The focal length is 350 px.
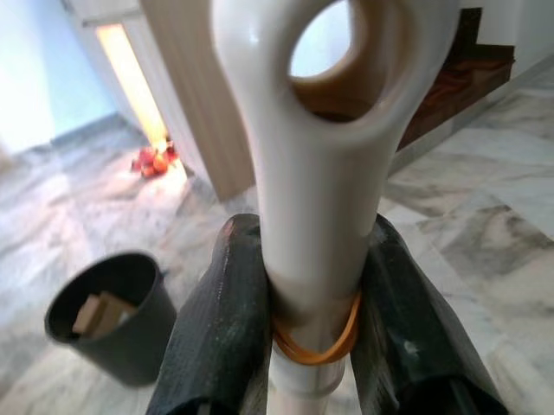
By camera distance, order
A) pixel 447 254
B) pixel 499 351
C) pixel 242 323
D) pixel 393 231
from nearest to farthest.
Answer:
pixel 242 323, pixel 393 231, pixel 499 351, pixel 447 254

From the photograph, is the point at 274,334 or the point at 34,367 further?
the point at 34,367

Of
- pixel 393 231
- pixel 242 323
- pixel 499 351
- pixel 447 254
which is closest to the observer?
pixel 242 323

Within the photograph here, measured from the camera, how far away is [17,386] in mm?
1032

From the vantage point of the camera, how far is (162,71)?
4.153 ft

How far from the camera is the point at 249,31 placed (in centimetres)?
5.7

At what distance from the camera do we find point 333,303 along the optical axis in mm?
69

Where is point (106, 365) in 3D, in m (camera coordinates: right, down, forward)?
(-0.429, 0.394, 0.866)

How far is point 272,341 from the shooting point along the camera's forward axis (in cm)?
6.7

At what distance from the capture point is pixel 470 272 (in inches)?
38.78

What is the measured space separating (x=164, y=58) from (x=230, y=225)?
127.6 centimetres

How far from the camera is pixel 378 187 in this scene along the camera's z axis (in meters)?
0.061

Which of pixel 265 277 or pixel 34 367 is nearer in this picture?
pixel 265 277

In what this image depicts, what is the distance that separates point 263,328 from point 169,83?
1.365 m

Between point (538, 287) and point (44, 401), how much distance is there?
1.364 meters

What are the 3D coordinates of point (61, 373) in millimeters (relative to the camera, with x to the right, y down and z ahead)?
(-641, 494, 1029)

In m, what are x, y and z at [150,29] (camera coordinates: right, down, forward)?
(-0.424, -0.575, 1.142)

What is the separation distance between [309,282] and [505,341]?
1.000 meters

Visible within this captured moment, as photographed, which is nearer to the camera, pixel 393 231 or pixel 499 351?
pixel 393 231

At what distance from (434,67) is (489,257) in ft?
3.672

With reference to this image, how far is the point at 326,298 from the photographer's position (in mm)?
67

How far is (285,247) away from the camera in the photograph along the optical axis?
6.2cm

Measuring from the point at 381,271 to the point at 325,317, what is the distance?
1.5cm
